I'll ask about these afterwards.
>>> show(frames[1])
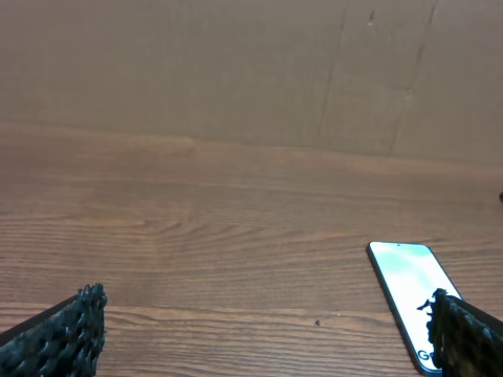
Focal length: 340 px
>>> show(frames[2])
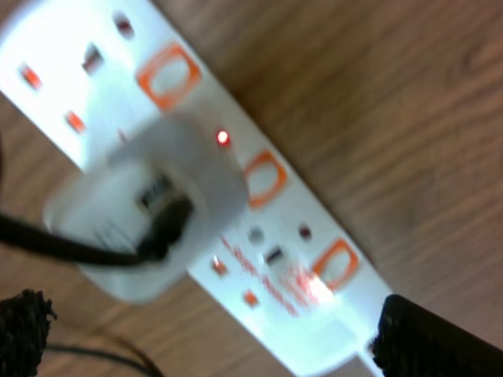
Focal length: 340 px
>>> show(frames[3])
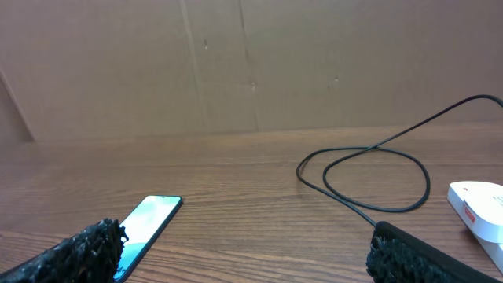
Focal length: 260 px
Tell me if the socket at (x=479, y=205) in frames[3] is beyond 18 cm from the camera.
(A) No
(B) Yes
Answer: (B)
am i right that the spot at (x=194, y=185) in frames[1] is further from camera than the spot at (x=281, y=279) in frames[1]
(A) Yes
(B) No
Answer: (A)
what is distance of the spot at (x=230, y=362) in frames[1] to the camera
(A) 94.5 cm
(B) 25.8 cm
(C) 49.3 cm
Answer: (B)
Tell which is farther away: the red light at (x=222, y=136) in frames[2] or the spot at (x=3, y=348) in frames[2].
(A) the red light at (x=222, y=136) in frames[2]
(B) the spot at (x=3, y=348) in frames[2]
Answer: (A)
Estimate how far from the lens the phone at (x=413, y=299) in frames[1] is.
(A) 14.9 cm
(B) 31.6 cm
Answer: (B)
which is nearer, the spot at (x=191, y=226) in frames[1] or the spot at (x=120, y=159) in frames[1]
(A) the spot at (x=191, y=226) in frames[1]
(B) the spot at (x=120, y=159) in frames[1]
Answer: (A)
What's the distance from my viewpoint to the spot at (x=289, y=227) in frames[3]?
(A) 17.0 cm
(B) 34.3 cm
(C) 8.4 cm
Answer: (B)
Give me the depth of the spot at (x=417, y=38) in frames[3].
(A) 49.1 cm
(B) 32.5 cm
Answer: (A)
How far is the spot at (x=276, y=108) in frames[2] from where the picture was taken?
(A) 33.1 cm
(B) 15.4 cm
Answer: (B)
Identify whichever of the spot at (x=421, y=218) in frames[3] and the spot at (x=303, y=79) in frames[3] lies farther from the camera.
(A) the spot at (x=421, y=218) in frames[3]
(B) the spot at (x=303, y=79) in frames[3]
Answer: (B)
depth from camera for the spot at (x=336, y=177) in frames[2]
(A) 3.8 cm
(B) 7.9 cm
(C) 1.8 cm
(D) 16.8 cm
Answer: (D)
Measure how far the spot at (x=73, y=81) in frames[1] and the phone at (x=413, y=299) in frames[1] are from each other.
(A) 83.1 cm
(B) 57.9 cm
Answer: (B)
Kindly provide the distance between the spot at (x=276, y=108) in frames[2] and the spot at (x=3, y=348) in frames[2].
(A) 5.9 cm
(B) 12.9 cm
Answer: (B)
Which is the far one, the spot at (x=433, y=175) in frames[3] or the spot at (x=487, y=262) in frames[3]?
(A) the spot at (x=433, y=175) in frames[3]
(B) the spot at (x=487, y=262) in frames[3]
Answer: (A)
